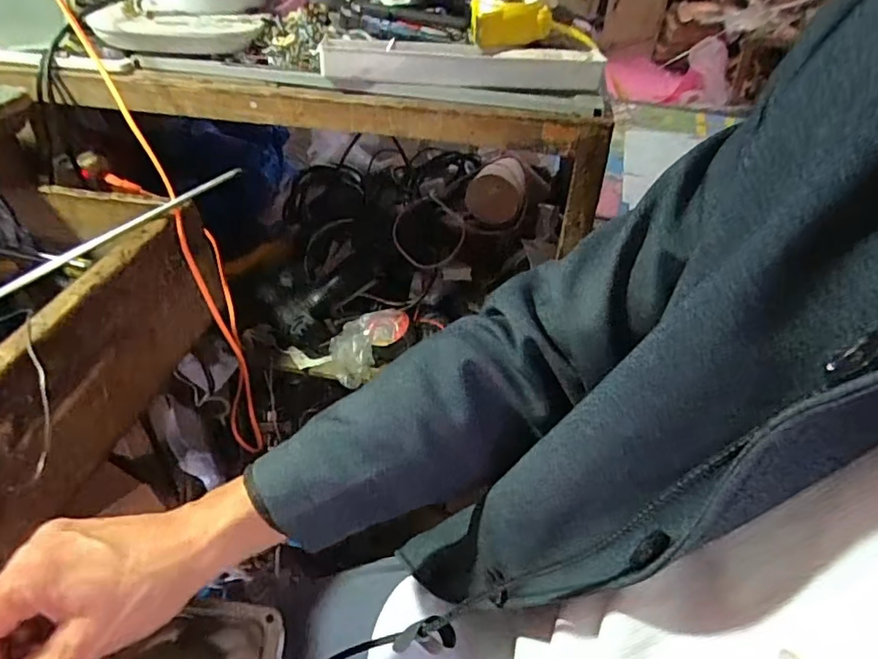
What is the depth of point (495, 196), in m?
0.79
